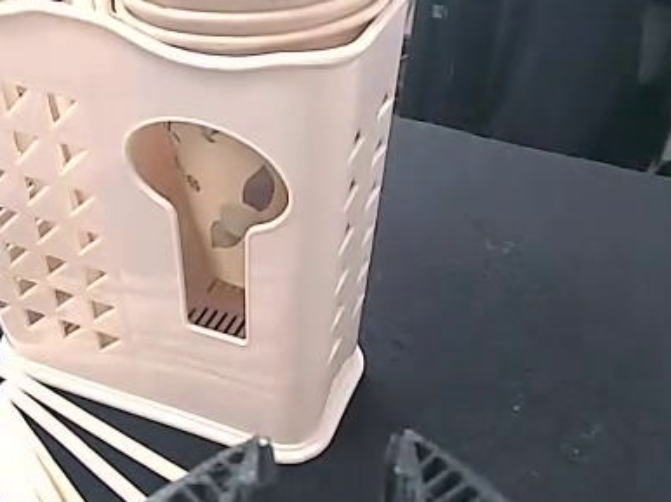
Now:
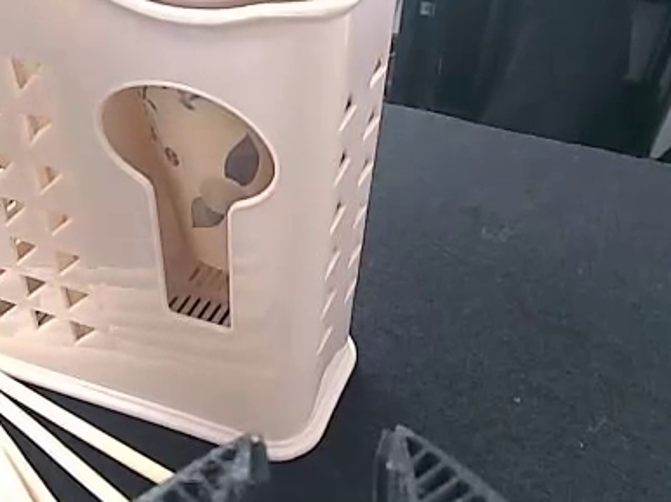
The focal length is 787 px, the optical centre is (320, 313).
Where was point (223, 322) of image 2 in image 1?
[238, 334]
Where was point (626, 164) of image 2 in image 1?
[628, 178]
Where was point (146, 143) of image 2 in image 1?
[170, 171]
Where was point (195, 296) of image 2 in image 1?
[212, 308]
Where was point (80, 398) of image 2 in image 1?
[103, 402]
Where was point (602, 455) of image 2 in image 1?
[596, 461]
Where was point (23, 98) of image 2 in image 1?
[57, 129]
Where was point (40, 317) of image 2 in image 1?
[67, 326]
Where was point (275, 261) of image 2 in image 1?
[288, 279]
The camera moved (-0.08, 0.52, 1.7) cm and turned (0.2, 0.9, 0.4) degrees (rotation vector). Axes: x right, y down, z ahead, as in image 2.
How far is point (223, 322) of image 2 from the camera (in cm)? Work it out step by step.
In image 1: (238, 334)
Lens distortion: small
Corrected for the turn = (238, 334) rotated by (-0.2, -0.9, -0.4) degrees = (226, 337)
Shift in y = 337 - 322 = 15 px
Pixels from centre = 337 - 313 = 24 px
Depth = (focal length * move down - pixels from centre * move ahead) / shift = (787 * 0.52 - 24 * 1.7) / 15 = (409.24 - 40.8) / 15 = 368.44 / 15 = 24.6 cm
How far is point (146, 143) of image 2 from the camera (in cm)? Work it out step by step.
In image 1: (170, 171)
Lens distortion: small
Corrected for the turn = (170, 171) rotated by (-0.2, -0.9, -0.4) degrees = (156, 174)
Shift in y = 174 - 143 = 31 px
Pixels from centre = 174 - 313 = -139 px
Depth = (focal length * move down - pixels from centre * move ahead) / shift = (787 * 0.52 - (-139) * 1.7) / 31 = (409.24 - (-236.3)) / 31 = 645.54 / 31 = 20.8 cm
